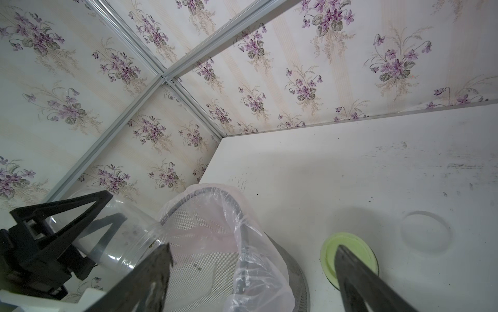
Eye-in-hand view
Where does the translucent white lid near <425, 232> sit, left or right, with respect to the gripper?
right

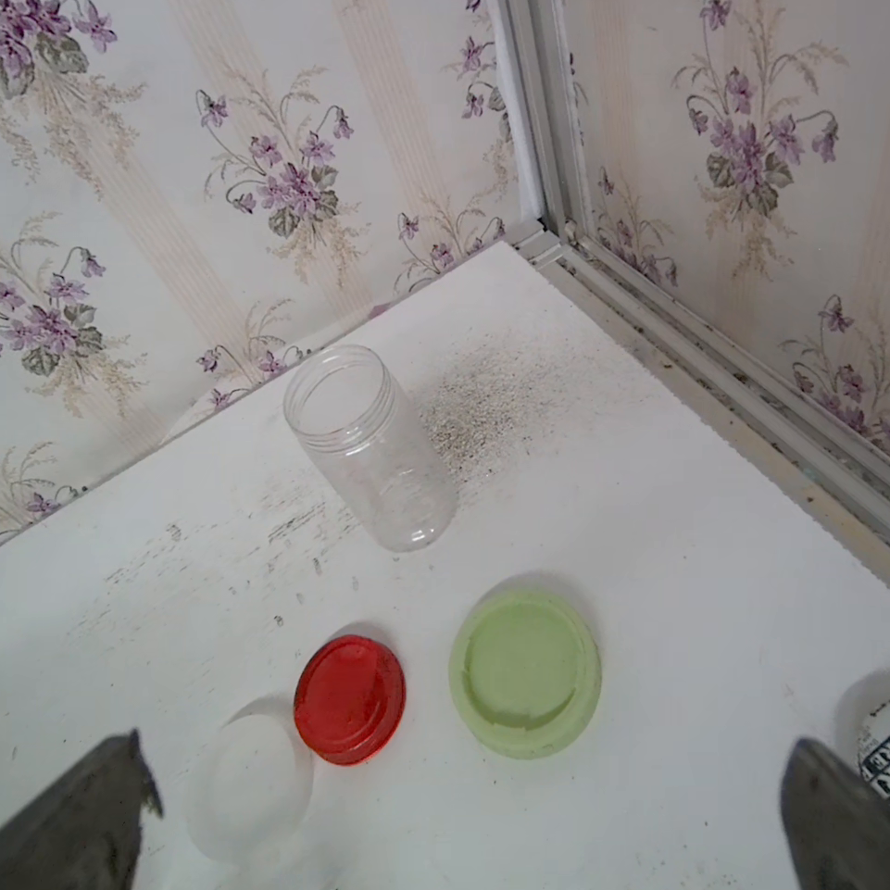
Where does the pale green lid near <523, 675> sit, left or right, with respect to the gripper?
right

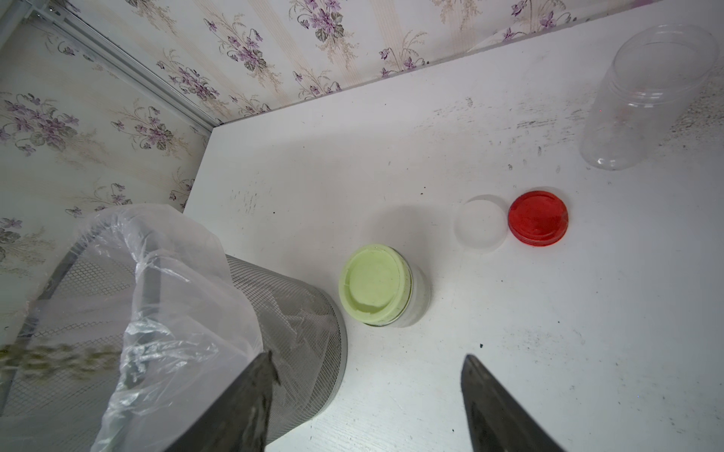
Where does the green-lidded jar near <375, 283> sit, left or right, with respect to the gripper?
right

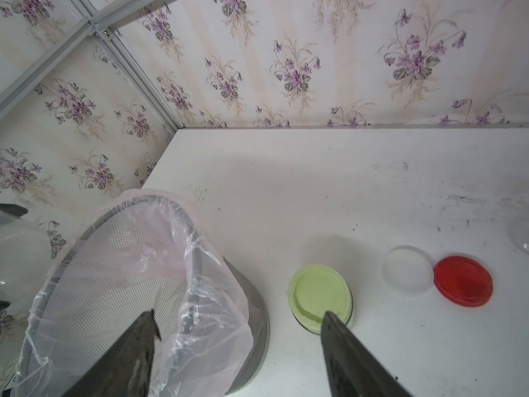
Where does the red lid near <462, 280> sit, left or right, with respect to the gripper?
right

